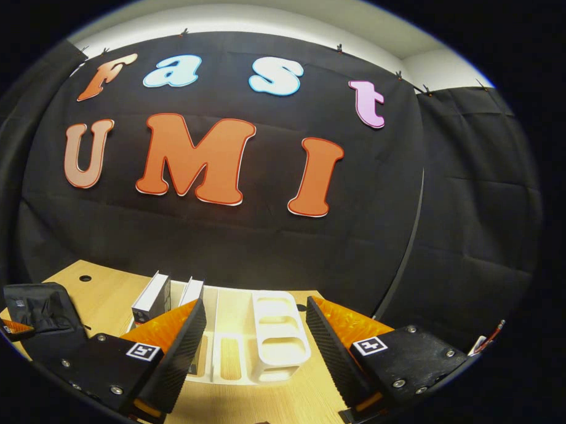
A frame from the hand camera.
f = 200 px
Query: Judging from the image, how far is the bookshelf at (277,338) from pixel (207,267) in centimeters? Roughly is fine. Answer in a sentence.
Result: Between the bookshelf at (277,338) and pixel (207,267), the distance is 43 centimetres.
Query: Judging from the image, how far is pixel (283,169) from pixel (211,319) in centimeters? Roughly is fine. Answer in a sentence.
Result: Between pixel (283,169) and pixel (211,319), the distance is 52 centimetres.
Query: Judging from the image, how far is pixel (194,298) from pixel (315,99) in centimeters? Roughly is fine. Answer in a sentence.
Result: Between pixel (194,298) and pixel (315,99), the distance is 71 centimetres.
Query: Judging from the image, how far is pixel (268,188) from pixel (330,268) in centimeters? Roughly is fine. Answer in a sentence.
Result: Between pixel (268,188) and pixel (330,268), the distance is 42 centimetres.
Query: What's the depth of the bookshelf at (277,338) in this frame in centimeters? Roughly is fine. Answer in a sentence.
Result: In camera coordinates, the bookshelf at (277,338) has a depth of 29 centimetres.
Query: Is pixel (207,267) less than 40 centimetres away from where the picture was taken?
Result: No
